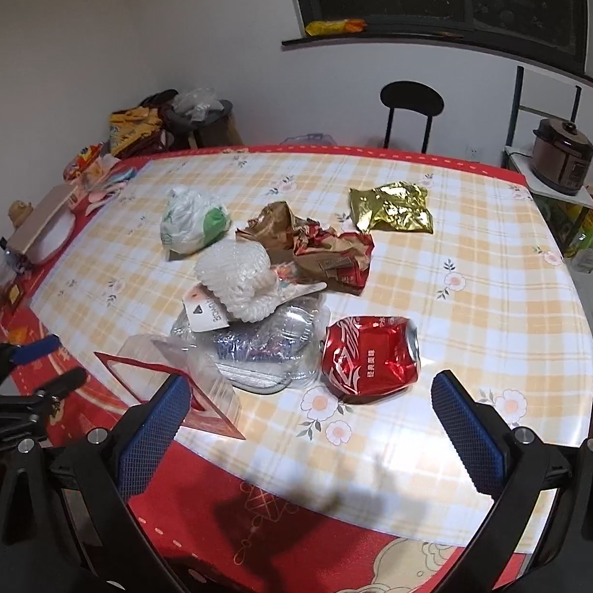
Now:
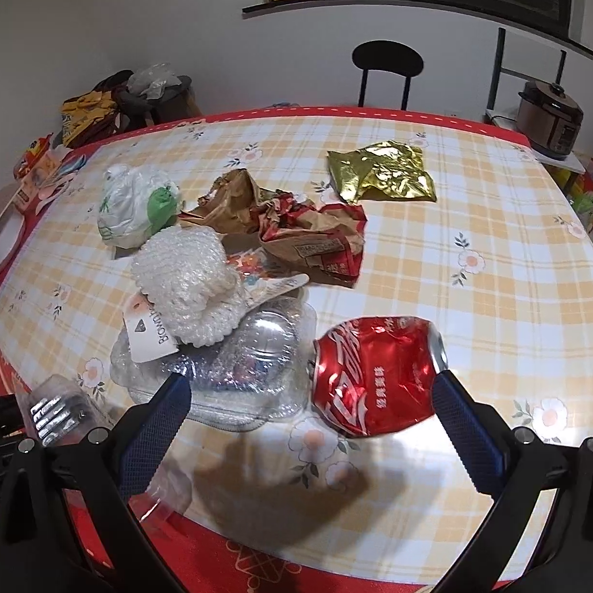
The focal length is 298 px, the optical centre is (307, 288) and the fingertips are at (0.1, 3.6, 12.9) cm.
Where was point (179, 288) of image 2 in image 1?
[238, 279]
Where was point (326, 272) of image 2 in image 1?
[340, 282]
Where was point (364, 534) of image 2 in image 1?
[351, 484]
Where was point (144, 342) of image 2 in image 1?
[201, 320]
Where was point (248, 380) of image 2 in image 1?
[277, 349]
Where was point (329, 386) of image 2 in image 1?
[333, 356]
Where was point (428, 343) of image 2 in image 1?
[405, 333]
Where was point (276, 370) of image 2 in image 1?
[298, 346]
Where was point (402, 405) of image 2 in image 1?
[385, 377]
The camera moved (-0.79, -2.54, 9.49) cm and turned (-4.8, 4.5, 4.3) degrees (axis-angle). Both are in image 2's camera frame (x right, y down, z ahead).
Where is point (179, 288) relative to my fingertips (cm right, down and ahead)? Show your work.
Same point in image 1: (238, 279)
Lens distortion: too large to triangulate
Depth ≈ 17.7 cm
Right of the camera ≈ -8.2 cm
Down from the camera ≈ 0.0 cm
From the fingertips = (right, down, depth) − fingertips = (-8.2, 0.0, 17.7) − (0.1, 3.6, 12.9) = (-8.3, -3.6, 4.8) cm
If I closed now, would that point be between the fingertips? no
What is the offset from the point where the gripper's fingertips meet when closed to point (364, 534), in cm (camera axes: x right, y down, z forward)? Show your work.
Same point in image 1: (351, 484)
Lens distortion: too large to triangulate
Depth ≈ 16.9 cm
Right of the camera ≈ 4.4 cm
Down from the camera ≈ 19.2 cm
From the fingertips = (right, down, depth) − fingertips = (4.4, 19.2, 16.9) − (0.1, 3.6, 12.9) = (4.3, 15.6, 4.0) cm
If I closed now, would that point be between the fingertips? no
